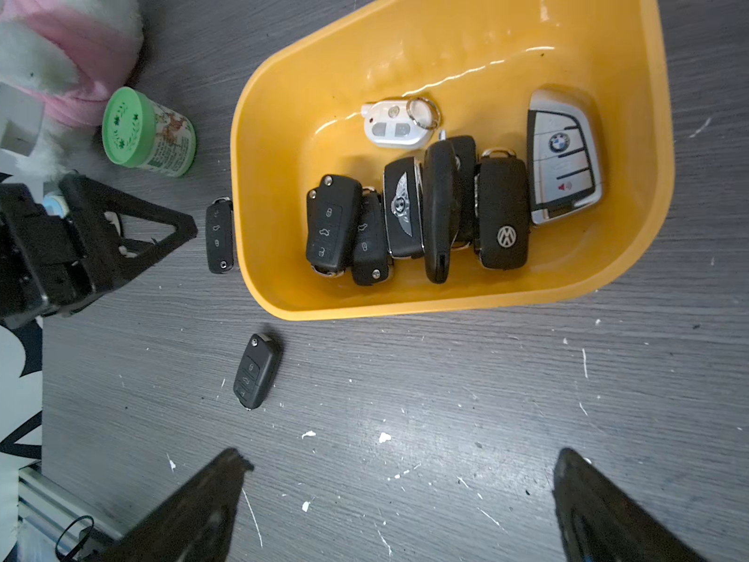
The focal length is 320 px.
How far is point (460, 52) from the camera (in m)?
0.198
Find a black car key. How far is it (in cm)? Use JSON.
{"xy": [334, 200], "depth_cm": 22.6}
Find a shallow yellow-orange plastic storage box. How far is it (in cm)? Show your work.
Pixel: (472, 53)
Edge pixels: (231, 168), (672, 136)
Size in pixels = sqrt((672 - 231)**2 + (168 - 136)**2) = 442 px
Actual size ~ 25.0 cm
Depth = focal length * actual size / size in pixels = 320 * 25.0 / 442 = 18.1 cm
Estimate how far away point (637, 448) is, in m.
0.183
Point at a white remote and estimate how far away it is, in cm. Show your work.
Pixel: (403, 120)
Edge pixels: (364, 126), (439, 121)
Size in pixels = sqrt((439 - 364)**2 + (126 - 121)**2) = 75 px
Actual size ~ 5.7 cm
Depth = focal length * actual size / size in pixels = 320 * 5.7 / 75 = 24.3 cm
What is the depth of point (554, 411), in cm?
20.2
